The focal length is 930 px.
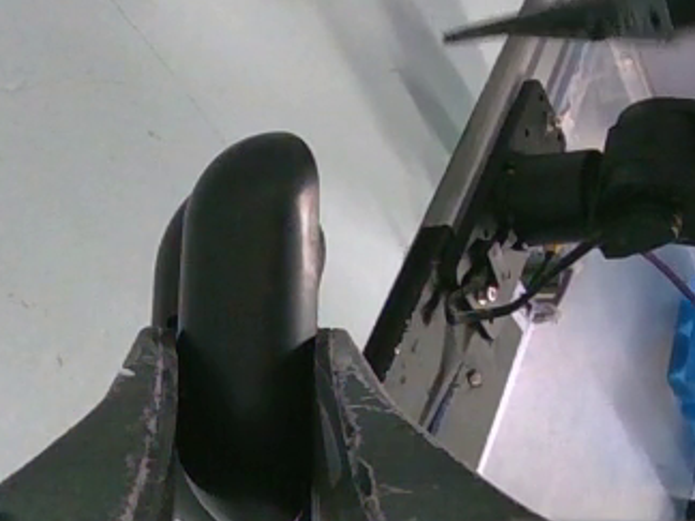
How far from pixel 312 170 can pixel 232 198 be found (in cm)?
1.5

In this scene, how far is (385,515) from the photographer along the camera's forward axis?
80mm

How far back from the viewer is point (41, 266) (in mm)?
352

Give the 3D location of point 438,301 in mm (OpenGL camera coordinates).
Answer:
(55, -25, -585)

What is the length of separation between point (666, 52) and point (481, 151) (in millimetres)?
366

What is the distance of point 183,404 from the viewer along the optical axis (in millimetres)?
134

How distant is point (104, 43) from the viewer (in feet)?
1.25

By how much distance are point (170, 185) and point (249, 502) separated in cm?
29.3

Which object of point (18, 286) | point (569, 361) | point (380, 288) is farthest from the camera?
point (569, 361)

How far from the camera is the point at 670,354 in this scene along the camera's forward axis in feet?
3.06

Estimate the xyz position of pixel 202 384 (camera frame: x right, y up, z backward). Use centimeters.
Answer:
(-2.2, -1.8, -13.5)

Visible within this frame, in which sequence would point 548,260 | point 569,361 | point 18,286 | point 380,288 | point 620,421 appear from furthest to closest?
point 620,421, point 569,361, point 548,260, point 380,288, point 18,286

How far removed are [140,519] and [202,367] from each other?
0.05 metres

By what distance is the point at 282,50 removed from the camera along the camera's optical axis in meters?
0.48

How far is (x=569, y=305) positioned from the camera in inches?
29.47

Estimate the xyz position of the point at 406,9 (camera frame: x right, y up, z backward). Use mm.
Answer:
(35, 157, -577)

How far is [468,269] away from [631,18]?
26.3 cm

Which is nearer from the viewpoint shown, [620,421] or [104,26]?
[104,26]

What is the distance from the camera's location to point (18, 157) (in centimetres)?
34.5

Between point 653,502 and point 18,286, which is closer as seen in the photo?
point 18,286

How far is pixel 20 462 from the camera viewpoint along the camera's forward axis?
34.1 centimetres

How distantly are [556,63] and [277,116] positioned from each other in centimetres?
34.5
